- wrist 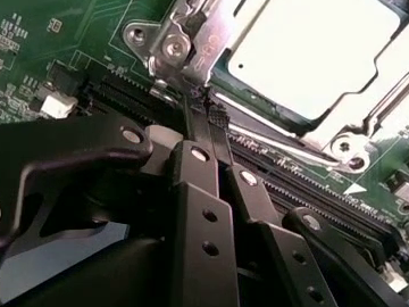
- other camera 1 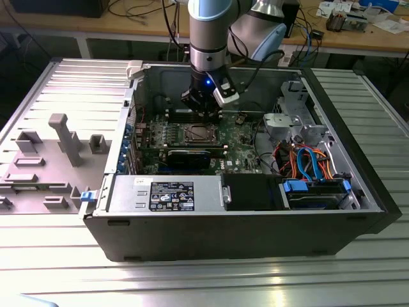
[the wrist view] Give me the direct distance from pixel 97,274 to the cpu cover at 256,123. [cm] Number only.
10.3

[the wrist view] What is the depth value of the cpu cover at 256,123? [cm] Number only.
16.6

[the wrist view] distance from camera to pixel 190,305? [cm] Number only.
6.8

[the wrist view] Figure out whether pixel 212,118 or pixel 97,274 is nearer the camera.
pixel 97,274

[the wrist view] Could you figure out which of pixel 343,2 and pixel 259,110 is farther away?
pixel 259,110

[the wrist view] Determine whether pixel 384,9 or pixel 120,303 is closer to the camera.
pixel 120,303

